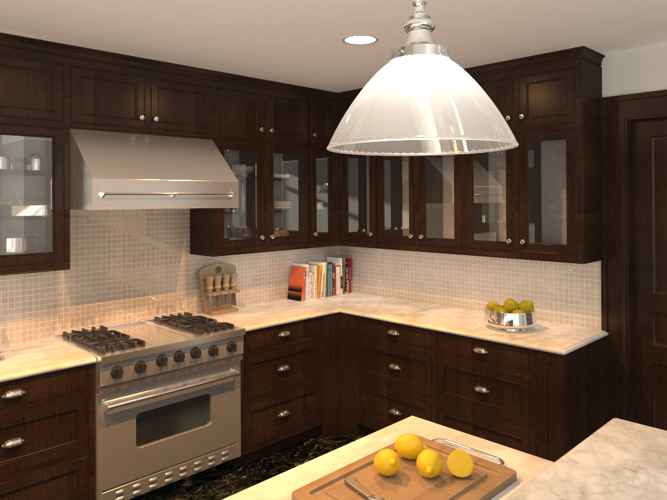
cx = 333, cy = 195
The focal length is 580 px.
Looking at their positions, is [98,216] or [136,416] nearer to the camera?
[136,416]

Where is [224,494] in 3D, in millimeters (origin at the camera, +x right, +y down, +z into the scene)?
(-637, 1747, 3360)

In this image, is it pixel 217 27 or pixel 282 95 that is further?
pixel 282 95

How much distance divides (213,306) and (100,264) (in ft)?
2.86

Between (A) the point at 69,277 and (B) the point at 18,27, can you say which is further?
(A) the point at 69,277

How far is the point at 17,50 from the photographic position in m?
3.03

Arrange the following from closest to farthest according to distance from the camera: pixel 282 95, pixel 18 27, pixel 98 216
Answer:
pixel 18 27, pixel 98 216, pixel 282 95

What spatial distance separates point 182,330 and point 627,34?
3.07 m

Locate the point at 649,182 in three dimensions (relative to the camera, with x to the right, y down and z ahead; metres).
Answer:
(1.87, -0.08, 3.41)

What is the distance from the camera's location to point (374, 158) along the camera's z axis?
444 cm

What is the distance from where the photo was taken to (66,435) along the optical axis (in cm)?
291

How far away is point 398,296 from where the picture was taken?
4658 mm

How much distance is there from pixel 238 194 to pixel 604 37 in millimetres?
2308

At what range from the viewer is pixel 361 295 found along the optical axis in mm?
4844

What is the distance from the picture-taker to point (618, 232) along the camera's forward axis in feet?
11.3

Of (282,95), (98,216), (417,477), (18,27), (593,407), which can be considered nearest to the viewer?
(417,477)

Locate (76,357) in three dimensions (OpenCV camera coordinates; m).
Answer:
(-1.34, 0.84, 2.99)

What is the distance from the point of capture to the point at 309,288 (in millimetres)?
4640

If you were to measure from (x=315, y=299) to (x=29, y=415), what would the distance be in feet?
7.60

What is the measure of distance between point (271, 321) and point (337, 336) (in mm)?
638

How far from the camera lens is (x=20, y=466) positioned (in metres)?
2.75

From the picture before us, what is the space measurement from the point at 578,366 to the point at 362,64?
2.22 m

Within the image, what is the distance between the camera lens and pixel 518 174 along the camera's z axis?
11.8 feet
